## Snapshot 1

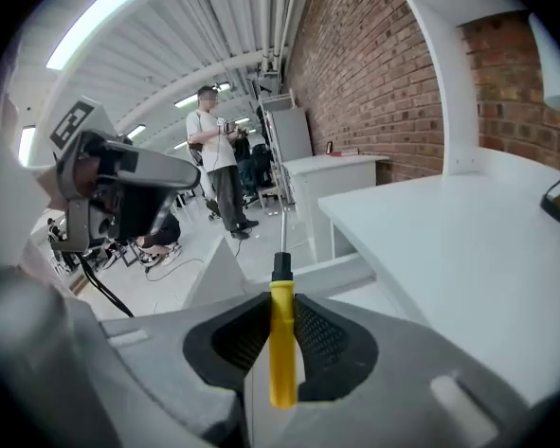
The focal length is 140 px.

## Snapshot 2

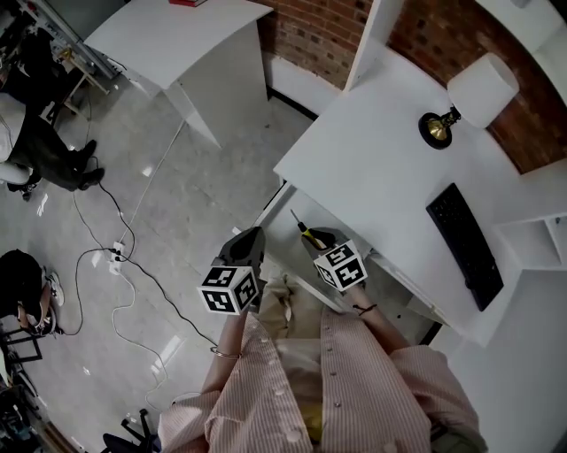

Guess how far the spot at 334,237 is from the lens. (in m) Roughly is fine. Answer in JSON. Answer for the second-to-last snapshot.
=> {"result_m": 0.3}
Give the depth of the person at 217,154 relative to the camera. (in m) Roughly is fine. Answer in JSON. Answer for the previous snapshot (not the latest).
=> {"result_m": 1.3}
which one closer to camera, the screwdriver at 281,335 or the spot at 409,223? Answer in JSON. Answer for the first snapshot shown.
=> {"result": "screwdriver at 281,335"}
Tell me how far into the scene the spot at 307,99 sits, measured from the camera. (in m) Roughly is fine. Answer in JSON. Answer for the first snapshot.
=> {"result_m": 1.6}
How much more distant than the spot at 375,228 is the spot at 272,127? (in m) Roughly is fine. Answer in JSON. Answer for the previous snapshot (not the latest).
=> {"result_m": 1.7}
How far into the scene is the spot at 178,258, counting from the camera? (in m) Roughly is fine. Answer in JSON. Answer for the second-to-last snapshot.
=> {"result_m": 1.8}
